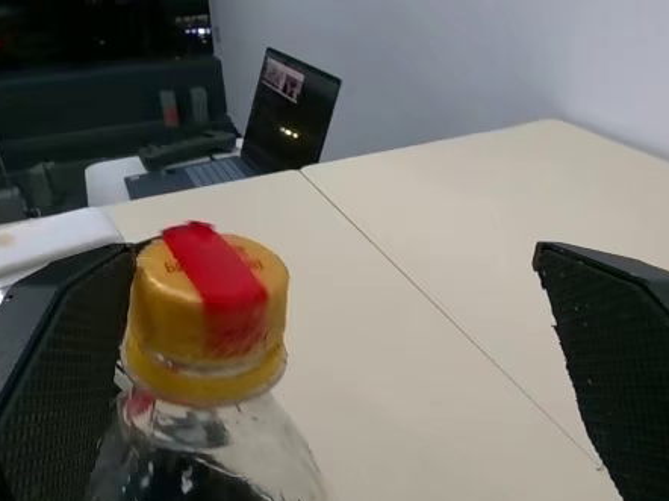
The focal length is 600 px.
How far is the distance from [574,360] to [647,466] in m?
0.020

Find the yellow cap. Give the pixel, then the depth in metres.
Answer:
[209,298], 0.093 metres

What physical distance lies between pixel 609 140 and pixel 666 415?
722 mm

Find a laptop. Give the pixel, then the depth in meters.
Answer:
[294, 100], 0.881 meters

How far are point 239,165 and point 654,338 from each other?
0.936 metres

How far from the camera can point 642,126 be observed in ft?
2.271

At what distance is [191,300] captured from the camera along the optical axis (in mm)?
93

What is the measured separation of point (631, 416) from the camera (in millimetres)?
83

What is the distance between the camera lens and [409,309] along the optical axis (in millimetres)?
447

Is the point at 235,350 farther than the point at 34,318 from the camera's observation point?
Yes

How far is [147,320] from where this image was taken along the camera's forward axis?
0.096 meters

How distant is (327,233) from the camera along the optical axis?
0.547m

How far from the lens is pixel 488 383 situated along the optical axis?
0.381 m

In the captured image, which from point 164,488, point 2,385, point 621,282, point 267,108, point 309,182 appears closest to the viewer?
point 2,385

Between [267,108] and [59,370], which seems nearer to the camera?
[59,370]

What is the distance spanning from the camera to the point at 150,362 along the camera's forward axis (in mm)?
99

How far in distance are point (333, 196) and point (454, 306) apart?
0.712 ft

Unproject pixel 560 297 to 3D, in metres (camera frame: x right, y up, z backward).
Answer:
(0.036, -0.007, -0.099)

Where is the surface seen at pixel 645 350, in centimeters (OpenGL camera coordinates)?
(3.8, -1.2, -7.9)
